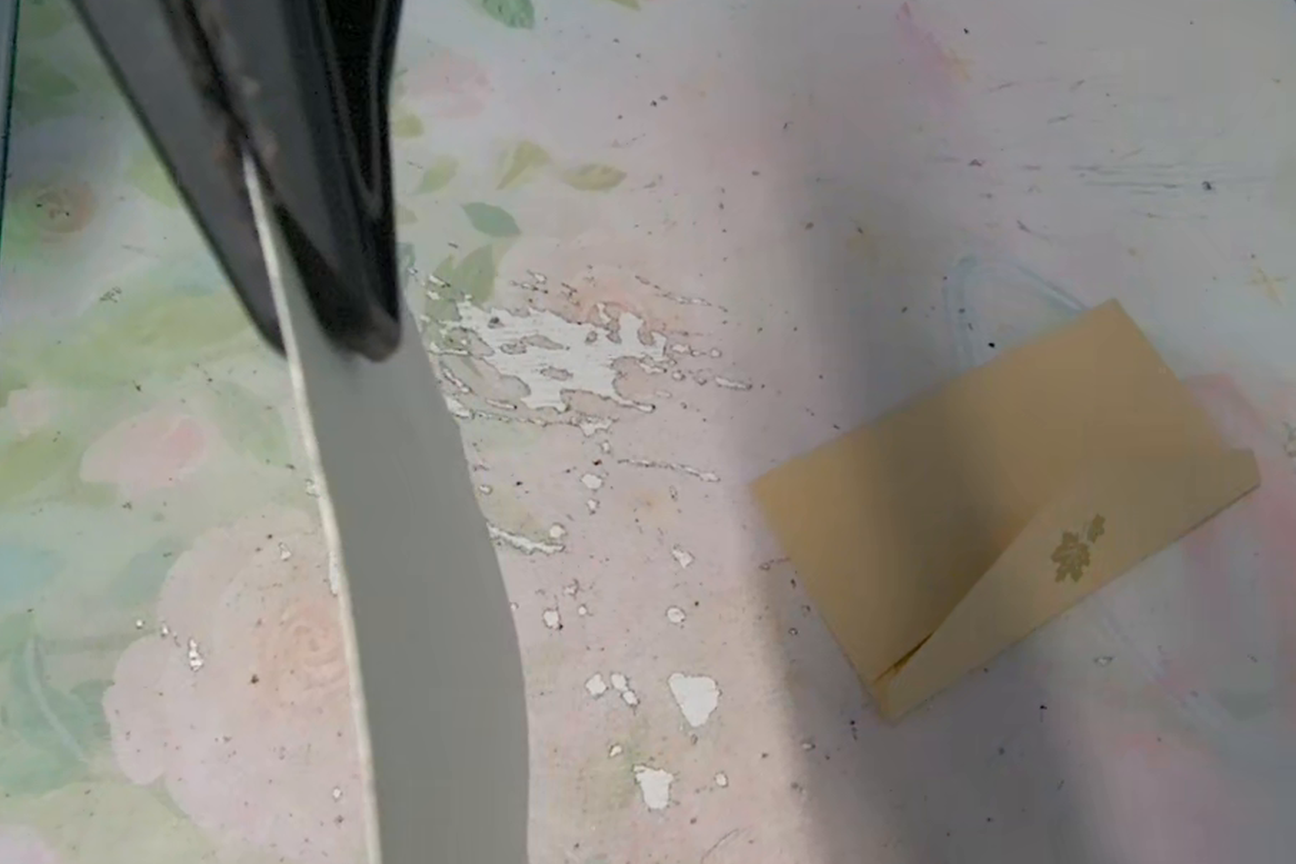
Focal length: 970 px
Edge to edge, the envelope seen at column 990, row 465 spans 0.11 metres.
The distance from the camera to the envelope seen at column 990, row 465 is 0.44 metres.
